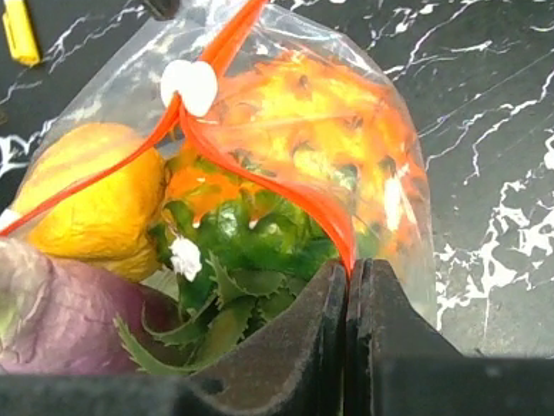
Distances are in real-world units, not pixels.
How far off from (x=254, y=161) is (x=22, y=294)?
0.071 m

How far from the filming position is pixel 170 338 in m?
0.198

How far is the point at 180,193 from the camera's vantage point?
204 mm

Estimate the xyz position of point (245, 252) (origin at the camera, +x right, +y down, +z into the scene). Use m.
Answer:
(-0.009, 0.014, 0.197)

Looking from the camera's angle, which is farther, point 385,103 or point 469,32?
point 469,32

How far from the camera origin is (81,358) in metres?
0.179

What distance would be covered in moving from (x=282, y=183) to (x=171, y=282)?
0.055 metres

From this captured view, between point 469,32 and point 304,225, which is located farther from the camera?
point 469,32

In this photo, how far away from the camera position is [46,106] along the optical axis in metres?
0.427

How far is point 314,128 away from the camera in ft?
0.665

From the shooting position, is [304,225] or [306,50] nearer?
[304,225]

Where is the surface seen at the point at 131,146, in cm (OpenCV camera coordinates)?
(-4.2, -1.8, 19.2)

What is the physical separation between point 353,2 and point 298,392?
0.377m

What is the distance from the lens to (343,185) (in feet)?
0.638

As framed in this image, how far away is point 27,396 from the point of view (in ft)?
0.119

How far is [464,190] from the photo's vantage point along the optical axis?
0.377 metres

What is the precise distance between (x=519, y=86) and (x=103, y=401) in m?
0.397
